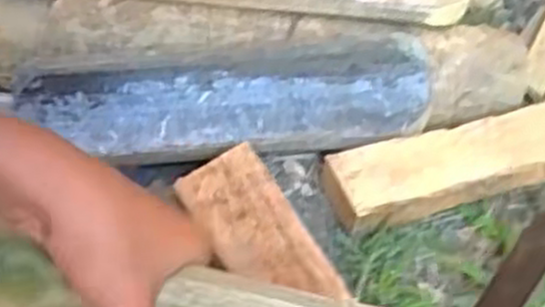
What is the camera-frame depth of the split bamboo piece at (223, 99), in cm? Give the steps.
Edges: (14, 110), (430, 80)
Actual size parallel to the image plane: about 25.9 cm
Size in pixels = sqrt((430 - 14)^2 + (110 - 80)^2) = 417 px
Focal length: about 800 px
Distance = focal length * actual size / size in pixels = 800 * 25.9 / 417 = 49.7 cm
